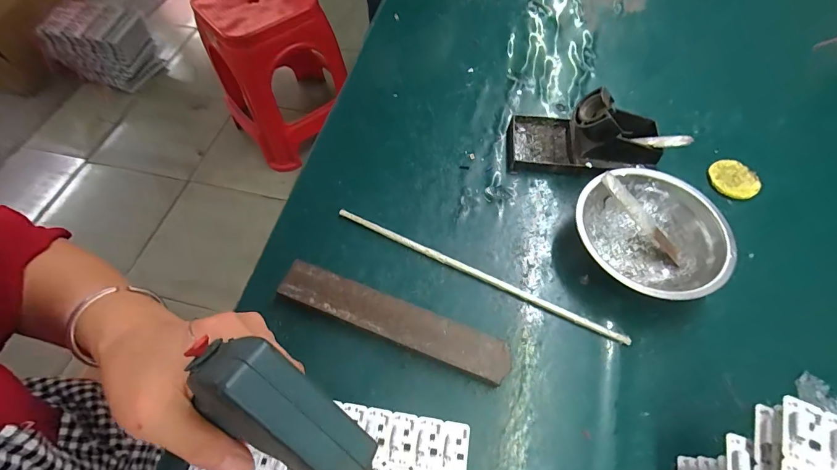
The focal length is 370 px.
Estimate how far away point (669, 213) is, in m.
0.32
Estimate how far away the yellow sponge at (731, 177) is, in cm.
39.4
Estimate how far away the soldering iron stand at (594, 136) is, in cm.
39.1
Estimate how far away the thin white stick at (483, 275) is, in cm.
34.2
